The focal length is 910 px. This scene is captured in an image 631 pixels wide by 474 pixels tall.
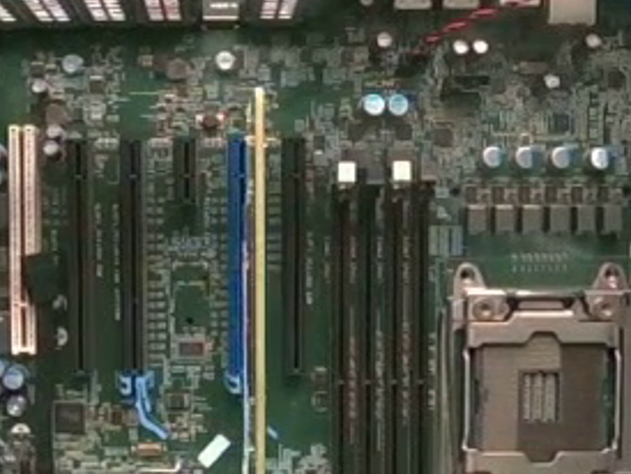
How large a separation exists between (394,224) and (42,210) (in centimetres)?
13.5

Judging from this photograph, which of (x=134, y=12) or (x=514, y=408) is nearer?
(x=134, y=12)

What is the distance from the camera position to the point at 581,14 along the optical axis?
1.094ft

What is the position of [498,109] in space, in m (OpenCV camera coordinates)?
(0.069, -0.049, 0.361)

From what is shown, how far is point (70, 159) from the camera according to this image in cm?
33.4

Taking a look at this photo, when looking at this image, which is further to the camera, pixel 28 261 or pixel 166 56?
pixel 166 56

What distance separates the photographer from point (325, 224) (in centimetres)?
35.4

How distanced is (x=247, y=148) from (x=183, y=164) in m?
0.027

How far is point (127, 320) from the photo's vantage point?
33.8 centimetres

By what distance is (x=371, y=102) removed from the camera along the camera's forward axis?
1.140 feet

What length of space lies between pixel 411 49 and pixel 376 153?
0.041 meters

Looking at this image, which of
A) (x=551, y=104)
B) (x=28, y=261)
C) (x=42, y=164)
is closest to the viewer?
(x=28, y=261)

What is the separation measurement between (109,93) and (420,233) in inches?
5.14

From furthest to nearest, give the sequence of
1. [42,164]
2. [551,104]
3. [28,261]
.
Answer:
1. [551,104]
2. [42,164]
3. [28,261]

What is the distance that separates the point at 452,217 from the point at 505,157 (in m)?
0.031

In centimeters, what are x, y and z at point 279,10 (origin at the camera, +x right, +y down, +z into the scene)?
(-1.3, -8.0, 32.5)

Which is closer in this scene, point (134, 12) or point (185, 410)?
point (134, 12)

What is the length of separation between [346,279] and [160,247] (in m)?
0.073

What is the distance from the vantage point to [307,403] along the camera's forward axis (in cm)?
35.4

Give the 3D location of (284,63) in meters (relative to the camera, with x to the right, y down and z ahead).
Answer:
(-0.013, -0.067, 0.352)

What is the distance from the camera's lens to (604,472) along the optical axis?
1.191 ft

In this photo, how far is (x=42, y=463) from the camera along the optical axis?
1.104ft

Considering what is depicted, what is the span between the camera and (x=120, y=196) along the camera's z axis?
33.7 cm
